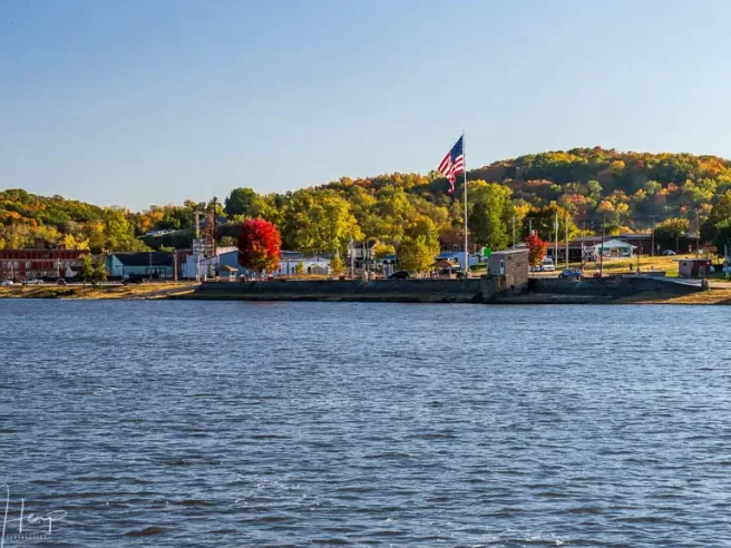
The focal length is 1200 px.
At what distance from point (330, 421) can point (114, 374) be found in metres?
19.4

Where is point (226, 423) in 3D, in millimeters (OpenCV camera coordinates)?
(-3992, 4327, 35099)

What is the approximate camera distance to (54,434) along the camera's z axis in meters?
33.2

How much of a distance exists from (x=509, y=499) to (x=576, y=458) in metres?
4.97

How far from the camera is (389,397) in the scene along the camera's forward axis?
41.7m

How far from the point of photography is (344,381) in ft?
156

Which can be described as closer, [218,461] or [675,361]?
[218,461]

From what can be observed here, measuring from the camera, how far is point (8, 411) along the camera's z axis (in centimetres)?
3878

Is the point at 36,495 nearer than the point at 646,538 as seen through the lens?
No

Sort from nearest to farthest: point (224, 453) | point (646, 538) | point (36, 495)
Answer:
point (646, 538)
point (36, 495)
point (224, 453)

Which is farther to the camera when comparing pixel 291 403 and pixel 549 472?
pixel 291 403

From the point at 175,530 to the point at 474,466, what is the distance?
8.28 meters

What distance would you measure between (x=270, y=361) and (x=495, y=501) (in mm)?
35364

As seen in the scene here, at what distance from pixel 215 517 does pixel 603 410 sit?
697 inches

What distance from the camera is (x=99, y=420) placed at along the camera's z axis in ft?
119

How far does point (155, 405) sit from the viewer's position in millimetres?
39850

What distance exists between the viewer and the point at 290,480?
26058mm

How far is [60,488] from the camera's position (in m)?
25.6

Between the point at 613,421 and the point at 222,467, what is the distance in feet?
40.7

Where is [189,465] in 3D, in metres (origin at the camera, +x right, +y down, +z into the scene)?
(-4.04, 4.42, 28.18)

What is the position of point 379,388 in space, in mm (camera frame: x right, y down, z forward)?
(527, 4244, 44744)

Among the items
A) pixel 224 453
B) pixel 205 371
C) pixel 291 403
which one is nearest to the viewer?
pixel 224 453

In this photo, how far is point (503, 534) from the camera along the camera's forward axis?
69.0 feet
